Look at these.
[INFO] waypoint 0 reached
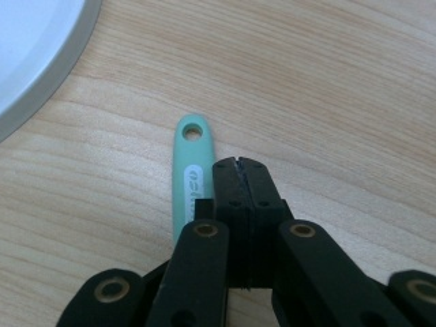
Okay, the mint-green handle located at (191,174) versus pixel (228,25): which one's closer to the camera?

The mint-green handle located at (191,174) is closest.

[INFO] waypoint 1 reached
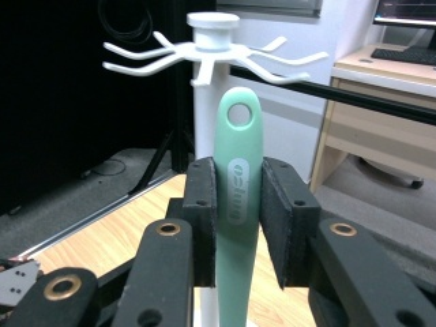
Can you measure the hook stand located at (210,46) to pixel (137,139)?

Looks like 71.7 inches.

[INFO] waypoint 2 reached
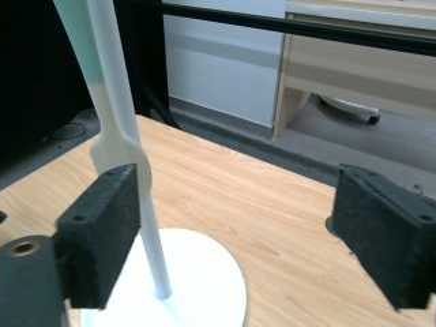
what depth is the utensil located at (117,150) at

Roughly 7.9 inches.

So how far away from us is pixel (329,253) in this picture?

Maybe 17.2 inches.

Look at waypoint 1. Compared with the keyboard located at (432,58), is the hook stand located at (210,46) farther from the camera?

no

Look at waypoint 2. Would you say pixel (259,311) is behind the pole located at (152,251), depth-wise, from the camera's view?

yes

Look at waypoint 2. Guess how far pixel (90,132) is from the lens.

70.4 inches, roughly.

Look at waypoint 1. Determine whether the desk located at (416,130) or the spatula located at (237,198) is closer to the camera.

The spatula is in front.

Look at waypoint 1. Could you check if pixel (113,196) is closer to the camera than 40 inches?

no

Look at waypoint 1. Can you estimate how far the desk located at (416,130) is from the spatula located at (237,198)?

I'd say 55.6 inches.

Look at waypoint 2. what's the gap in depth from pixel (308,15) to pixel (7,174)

Just about 9.7 inches.

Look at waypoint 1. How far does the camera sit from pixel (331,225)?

The depth is 2.8 inches.

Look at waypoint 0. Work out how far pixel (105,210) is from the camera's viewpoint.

The depth is 4.6 inches.

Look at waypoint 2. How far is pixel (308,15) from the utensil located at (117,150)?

Around 51.0 inches, point to point.

